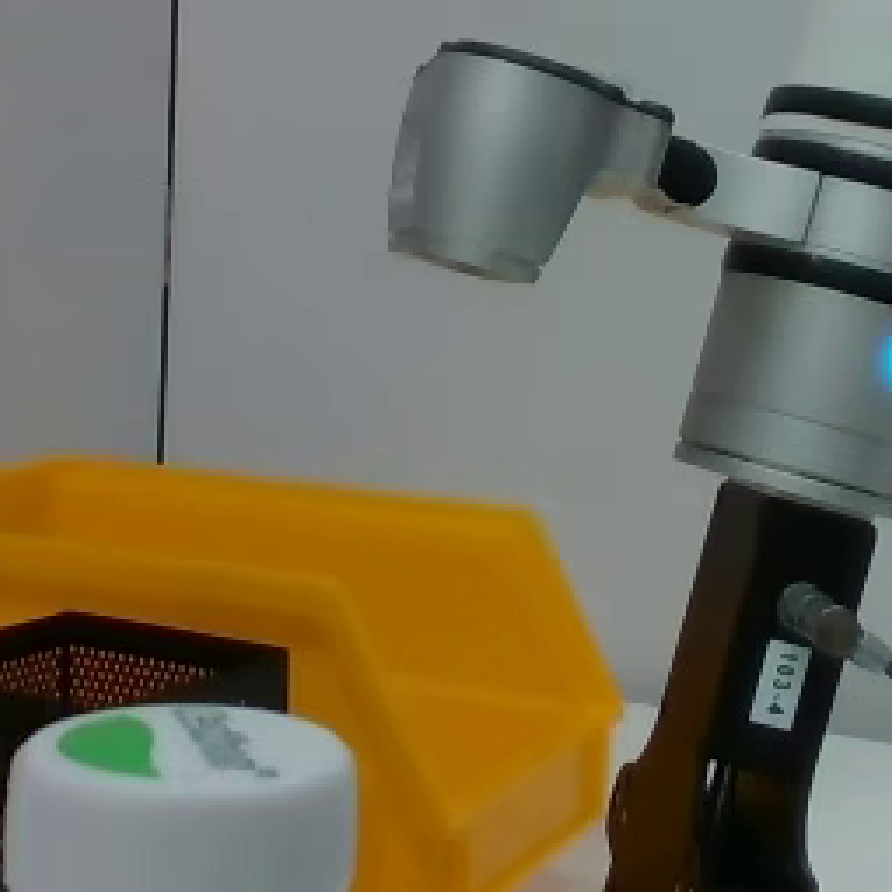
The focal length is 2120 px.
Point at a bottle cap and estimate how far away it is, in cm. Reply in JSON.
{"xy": [183, 837], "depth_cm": 18.6}
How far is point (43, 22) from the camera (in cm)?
84.9
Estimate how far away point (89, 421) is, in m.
0.906
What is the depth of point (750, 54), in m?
0.891
